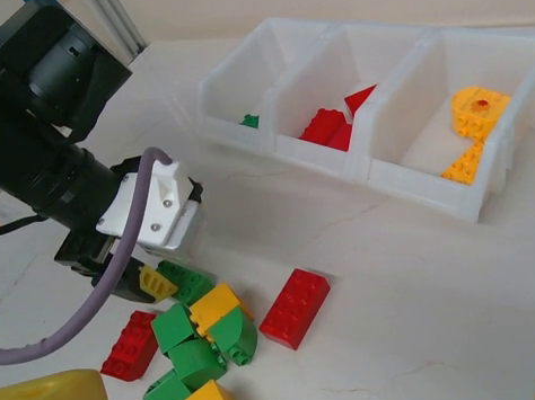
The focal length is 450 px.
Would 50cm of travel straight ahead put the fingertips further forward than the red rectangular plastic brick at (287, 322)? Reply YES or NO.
YES
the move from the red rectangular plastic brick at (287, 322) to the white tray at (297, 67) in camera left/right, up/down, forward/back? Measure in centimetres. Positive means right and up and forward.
(+0.4, +25.6, +12.2)
